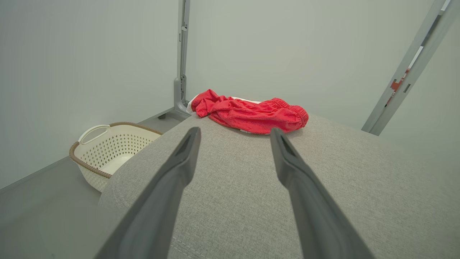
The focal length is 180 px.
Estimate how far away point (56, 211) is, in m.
0.466
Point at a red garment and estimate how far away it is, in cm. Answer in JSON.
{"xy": [237, 113], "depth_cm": 36.4}
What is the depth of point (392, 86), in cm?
66.1
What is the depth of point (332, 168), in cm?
30.9
